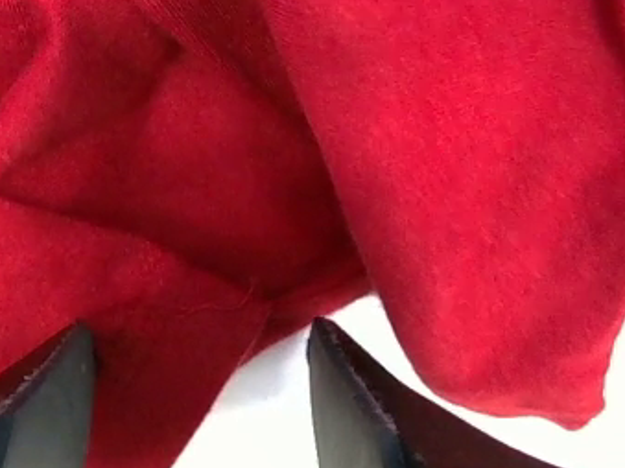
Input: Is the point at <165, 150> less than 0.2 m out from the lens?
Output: Yes.
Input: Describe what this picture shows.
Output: A close-up of folded red fabric over a white surface, with two dark gripper fingertips at the bottom edge.
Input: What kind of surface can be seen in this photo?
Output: A plain white surface shows at the bottom of the view.
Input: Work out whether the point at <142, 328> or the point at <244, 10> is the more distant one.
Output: point at <142, 328>
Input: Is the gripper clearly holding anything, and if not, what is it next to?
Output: Not clearly; it's at some fabric
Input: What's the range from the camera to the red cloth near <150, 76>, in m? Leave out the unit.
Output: 0.127
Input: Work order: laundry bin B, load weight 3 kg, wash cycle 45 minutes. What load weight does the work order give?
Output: 3 kg
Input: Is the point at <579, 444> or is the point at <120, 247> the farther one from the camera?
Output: point at <579, 444>
